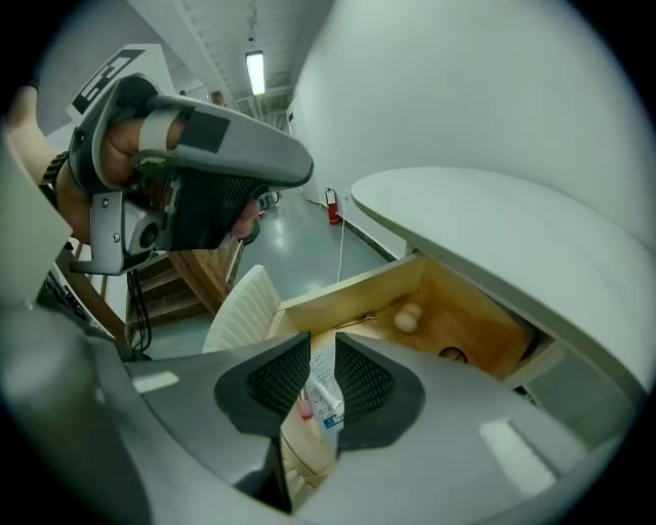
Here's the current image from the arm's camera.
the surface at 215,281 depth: 0.828 m.
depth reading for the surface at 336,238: 1.686 m.
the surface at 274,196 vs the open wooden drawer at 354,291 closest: The open wooden drawer at 354,291.
